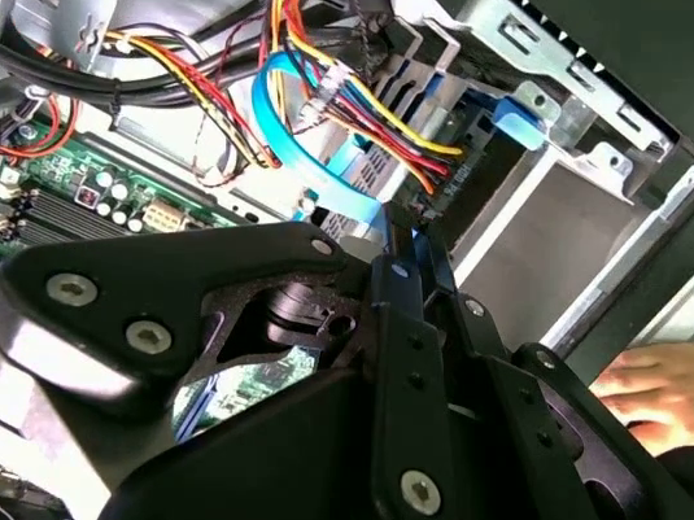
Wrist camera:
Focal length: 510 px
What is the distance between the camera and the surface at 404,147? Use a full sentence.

The surface at 404,147 lies at roughly 16.2 cm from the camera.

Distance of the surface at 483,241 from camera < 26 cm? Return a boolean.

true

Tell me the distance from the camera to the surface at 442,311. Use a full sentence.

The surface at 442,311 has a depth from the camera of 12.7 cm.

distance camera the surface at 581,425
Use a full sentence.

The surface at 581,425 lies at roughly 10.4 cm from the camera.

